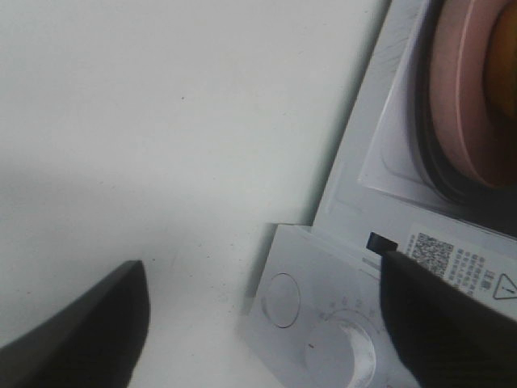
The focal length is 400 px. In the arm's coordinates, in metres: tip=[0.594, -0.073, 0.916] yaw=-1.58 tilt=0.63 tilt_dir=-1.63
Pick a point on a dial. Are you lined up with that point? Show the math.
Dial: at (339, 349)
Going straight down, the gripper lands at: (102, 155)
Error right in the picture ≈ 0.077 m
Error up in the picture ≈ -0.093 m
Picture right, in the arm's axes = (cos(yaw), sin(yaw)) = (cos(-1.58), sin(-1.58)) = (-0.009, -1.000)
Picture up, in the arm's axes = (-sin(yaw), cos(yaw)) = (1.000, -0.009)
Move = error right · picture right + error up · picture up = 0.077 · (-0.009, -1.000) + (-0.093) · (1.000, -0.009) = (-0.094, -0.076) m
New position = tip + move = (0.594, -0.073) + (-0.094, -0.076) = (0.500, -0.149) m
Length of the move = √((-0.094)² + (-0.076)²) = 0.121 m
Lined up (within 0.02 m)? 0.121 ≥ 0.02, so no
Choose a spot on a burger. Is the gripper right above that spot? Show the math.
Burger: at (506, 65)
Going straight down, the gripper lands at: (102, 155)
Error right in the picture ≈ 0.275 m
Error up in the picture ≈ 0.040 m
Picture right, in the arm's axes = (cos(yaw), sin(yaw)) = (cos(-1.58), sin(-1.58)) = (-0.009, -1.000)
Picture up, in the arm's axes = (-sin(yaw), cos(yaw)) = (1.000, -0.009)
Move = error right · picture right + error up · picture up = 0.275 · (-0.009, -1.000) + 0.040 · (1.000, -0.009) = (0.038, -0.275) m
New position = tip + move = (0.594, -0.073) + (0.038, -0.275) = (0.632, -0.348) m
Length of the move = √(0.038² + (-0.275)²) = 0.278 m
Lined up (within 0.02 m)? 0.278 ≥ 0.02, so no
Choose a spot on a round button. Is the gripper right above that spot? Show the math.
Round button: at (282, 298)
Going straight down, the gripper lands at: (102, 155)
Error right in the picture ≈ 0.090 m
Error up in the picture ≈ -0.107 m
Picture right, in the arm's axes = (cos(yaw), sin(yaw)) = (cos(-1.58), sin(-1.58)) = (-0.009, -1.000)
Picture up, in the arm's axes = (-sin(yaw), cos(yaw)) = (1.000, -0.009)
Move = error right · picture right + error up · picture up = 0.090 · (-0.009, -1.000) + (-0.107) · (1.000, -0.009) = (-0.108, -0.089) m
New position = tip + move = (0.594, -0.073) + (-0.108, -0.089) = (0.486, -0.162) m
Length of the move = √((-0.108)² + (-0.089)²) = 0.140 m
Lined up (within 0.02 m)? 0.140 ≥ 0.02, so no
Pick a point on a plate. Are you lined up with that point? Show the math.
Plate: at (456, 97)
Going straight down, the gripper lands at: (102, 155)
Error right in the picture ≈ 0.195 m
Error up in the picture ≈ 0.026 m
Picture right, in the arm's axes = (cos(yaw), sin(yaw)) = (cos(-1.58), sin(-1.58)) = (-0.009, -1.000)
Picture up, in the arm's axes = (-sin(yaw), cos(yaw)) = (1.000, -0.009)
Move = error right · picture right + error up · picture up = 0.195 · (-0.009, -1.000) + 0.026 · (1.000, -0.009) = (0.024, -0.195) m
New position = tip + move = (0.594, -0.073) + (0.024, -0.195) = (0.618, -0.268) m
Length of the move = √(0.024² + (-0.195)²) = 0.196 m
Lined up (within 0.02 m)? 0.196 ≥ 0.02, so no
